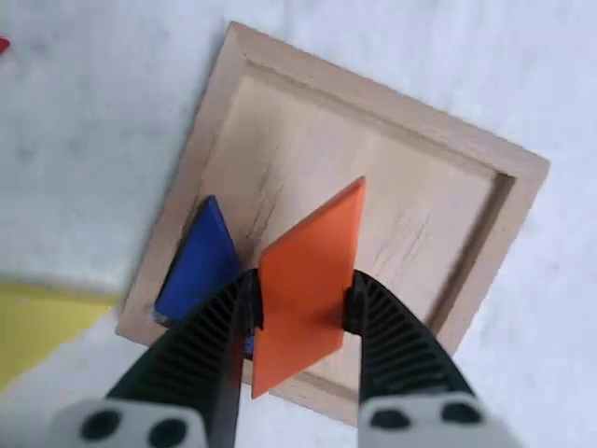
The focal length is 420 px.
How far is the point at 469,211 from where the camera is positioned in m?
0.16

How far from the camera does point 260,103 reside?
5.99 inches

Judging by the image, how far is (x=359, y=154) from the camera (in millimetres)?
157

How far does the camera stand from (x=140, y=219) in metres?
0.16

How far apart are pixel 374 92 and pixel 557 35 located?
0.07m

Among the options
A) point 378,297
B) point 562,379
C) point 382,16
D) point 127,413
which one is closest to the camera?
point 127,413

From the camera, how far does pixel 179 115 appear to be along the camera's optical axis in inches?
5.97

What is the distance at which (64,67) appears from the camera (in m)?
0.15

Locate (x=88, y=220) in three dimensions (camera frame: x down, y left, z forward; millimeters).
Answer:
(-1, 80, 155)

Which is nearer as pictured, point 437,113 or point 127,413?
point 127,413

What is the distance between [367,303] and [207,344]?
4.2 cm

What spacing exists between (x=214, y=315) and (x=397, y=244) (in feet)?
0.27

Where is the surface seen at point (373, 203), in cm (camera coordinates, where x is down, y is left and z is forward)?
(-0.8, -2.5, 16.0)

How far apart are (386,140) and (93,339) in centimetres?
13.5

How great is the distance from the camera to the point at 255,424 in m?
0.17

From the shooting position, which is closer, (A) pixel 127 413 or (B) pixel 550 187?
(A) pixel 127 413

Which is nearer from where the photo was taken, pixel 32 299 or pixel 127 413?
pixel 127 413

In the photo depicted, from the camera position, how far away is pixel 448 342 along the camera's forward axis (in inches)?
6.66

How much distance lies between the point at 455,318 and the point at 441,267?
2.1 centimetres

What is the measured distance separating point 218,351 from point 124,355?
89mm

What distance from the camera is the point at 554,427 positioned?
0.18 meters

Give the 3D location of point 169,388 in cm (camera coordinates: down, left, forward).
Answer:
(3.2, 2.7, 8.3)

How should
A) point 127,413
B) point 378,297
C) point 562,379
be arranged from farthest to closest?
1. point 562,379
2. point 378,297
3. point 127,413
